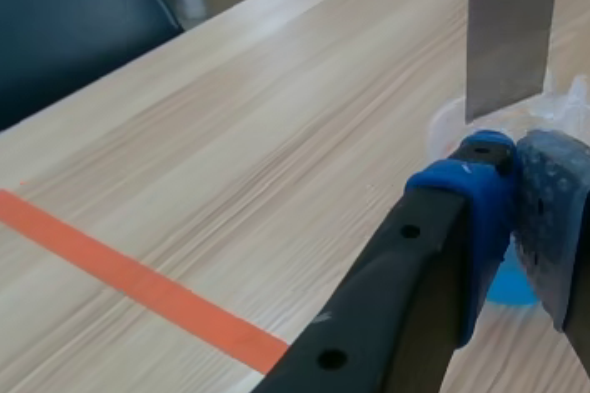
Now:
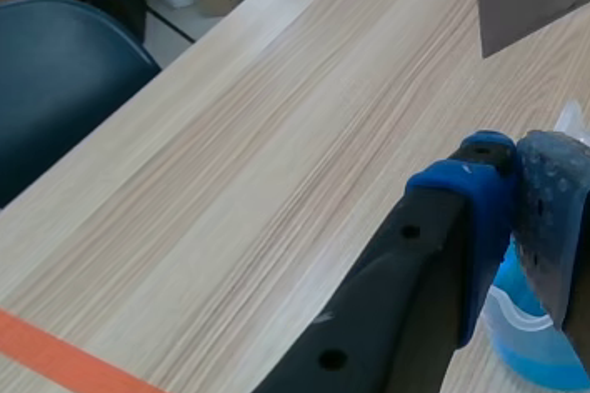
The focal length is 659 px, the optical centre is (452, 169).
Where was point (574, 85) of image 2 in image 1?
[550, 87]
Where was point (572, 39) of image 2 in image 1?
[554, 52]
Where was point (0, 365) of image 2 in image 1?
[8, 236]
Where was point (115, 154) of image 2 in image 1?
[134, 89]
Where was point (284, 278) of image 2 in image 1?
[273, 199]
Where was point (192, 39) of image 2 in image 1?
hidden
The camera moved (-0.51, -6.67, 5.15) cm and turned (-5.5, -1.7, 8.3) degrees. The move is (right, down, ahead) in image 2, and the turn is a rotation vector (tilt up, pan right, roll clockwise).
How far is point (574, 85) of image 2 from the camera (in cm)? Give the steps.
Same point in image 1: (550, 87)
Lens distortion: small
With the camera's turn undone = (550, 87) rotated by (5.5, 1.7, -8.3) degrees = (554, 6)
Disparity in y = 6 - 85 = -79 px
Pixels from centre = 6 - 169 = -163 px
Depth = (focal length × move down - pixels from centre × move ahead) / disparity = (659 × (-6.67) - (-163) × 5.15) / (-79) = (-4395.53 - (-839.45)) / (-79) = -3556.08 / (-79) = 45.0 cm
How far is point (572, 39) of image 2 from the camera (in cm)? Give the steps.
Same point in image 1: (554, 52)
Lens distortion: small
With the camera's turn undone = (554, 52) rotated by (5.5, 1.7, -8.3) degrees = (554, -31)
Disparity in y = -31 - 39 = -70 px
Pixels from centre = -31 - 169 = -200 px
Depth = (focal length × move down - pixels from centre × move ahead) / disparity = (659 × (-6.67) - (-200) × 5.15) / (-70) = (-4395.53 - (-1030)) / (-70) = -3365.53 / (-70) = 48.1 cm
